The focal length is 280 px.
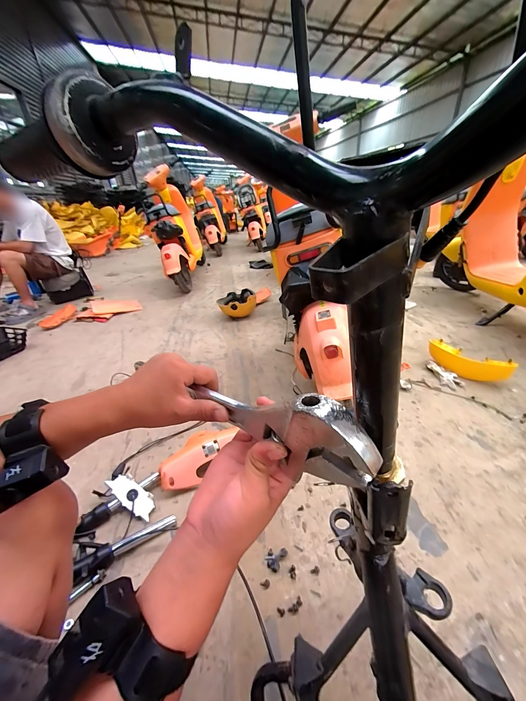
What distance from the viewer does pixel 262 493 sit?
0.768 feet

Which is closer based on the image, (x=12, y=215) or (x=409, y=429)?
(x=409, y=429)

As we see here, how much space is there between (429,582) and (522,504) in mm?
581

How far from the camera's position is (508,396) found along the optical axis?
3.609 feet

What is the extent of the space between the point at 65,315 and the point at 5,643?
83.39 inches

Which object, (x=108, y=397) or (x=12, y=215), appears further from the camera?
(x=12, y=215)

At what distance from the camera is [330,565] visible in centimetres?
63.6

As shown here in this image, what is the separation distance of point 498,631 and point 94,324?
2.20 metres

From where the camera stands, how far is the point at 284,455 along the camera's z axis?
23.6 cm

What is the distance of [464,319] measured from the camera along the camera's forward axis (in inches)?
68.54

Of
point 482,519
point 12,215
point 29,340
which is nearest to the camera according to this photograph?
point 482,519

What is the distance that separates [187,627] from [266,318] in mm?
1772

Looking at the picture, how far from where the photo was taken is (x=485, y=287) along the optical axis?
5.589 feet

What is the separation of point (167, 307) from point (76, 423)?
202.6cm

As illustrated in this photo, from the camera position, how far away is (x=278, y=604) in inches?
22.77

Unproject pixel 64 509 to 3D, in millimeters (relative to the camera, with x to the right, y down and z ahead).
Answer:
(-233, 187, 327)

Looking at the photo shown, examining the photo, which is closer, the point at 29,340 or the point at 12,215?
the point at 29,340

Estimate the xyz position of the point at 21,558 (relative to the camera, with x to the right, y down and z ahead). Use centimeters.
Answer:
(-23.8, 20.6, 27.4)

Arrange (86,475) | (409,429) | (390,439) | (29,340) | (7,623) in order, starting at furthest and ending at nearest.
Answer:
(29,340) → (409,429) → (86,475) → (7,623) → (390,439)

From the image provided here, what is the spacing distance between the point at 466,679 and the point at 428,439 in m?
0.71

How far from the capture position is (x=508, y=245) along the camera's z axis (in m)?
1.78

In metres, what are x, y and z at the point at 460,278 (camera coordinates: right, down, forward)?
(1.612, -0.584, 2.267)

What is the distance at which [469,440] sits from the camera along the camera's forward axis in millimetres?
931
